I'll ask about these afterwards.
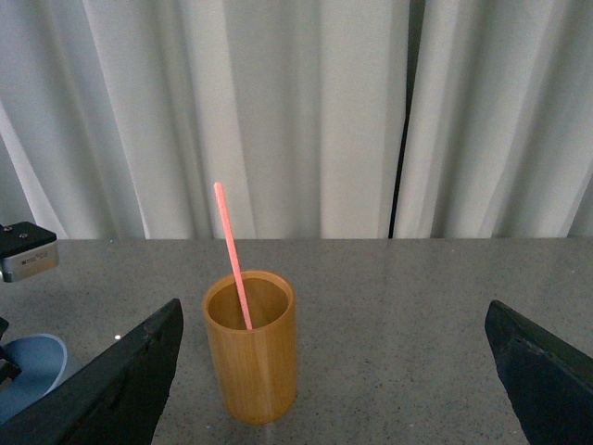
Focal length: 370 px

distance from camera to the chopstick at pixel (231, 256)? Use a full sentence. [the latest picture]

The chopstick at pixel (231, 256) lies at roughly 13.4 inches from the camera.

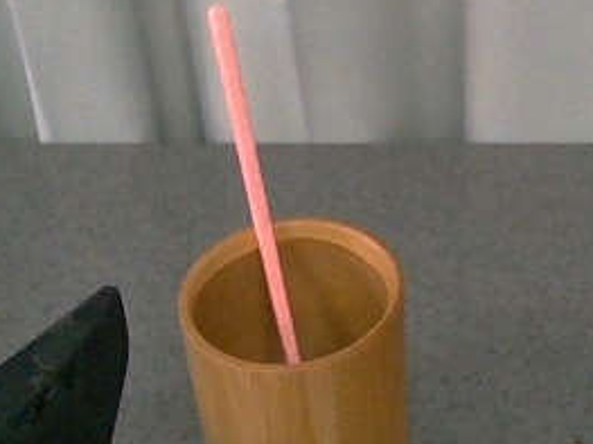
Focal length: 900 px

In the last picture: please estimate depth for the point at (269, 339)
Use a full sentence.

Measured from the camera, the point at (269, 339) is 14.9 inches away.

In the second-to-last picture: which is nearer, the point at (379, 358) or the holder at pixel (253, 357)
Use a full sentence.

Comparing the point at (379, 358) with the holder at pixel (253, 357), the nearer to the camera is the holder at pixel (253, 357).

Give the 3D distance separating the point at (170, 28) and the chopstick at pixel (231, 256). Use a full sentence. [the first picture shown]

The point at (170, 28) and the chopstick at pixel (231, 256) are 14.6 inches apart.

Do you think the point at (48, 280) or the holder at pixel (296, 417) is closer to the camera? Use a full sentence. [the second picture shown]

Between the holder at pixel (296, 417) and the point at (48, 280), the nearer to the camera turns out to be the holder at pixel (296, 417).

